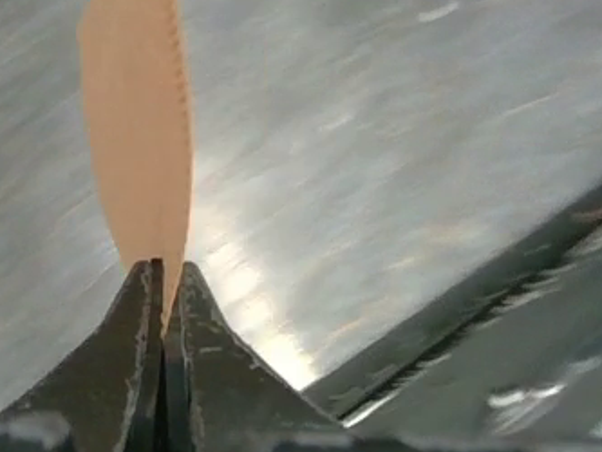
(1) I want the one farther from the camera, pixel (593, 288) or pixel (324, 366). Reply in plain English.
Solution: Pixel (593, 288) is further.
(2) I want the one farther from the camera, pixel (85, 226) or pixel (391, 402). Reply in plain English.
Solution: Pixel (391, 402) is further.
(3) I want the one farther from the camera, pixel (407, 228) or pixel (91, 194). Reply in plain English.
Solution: Pixel (407, 228) is further.
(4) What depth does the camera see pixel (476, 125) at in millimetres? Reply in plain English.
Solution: 503 mm, roughly.
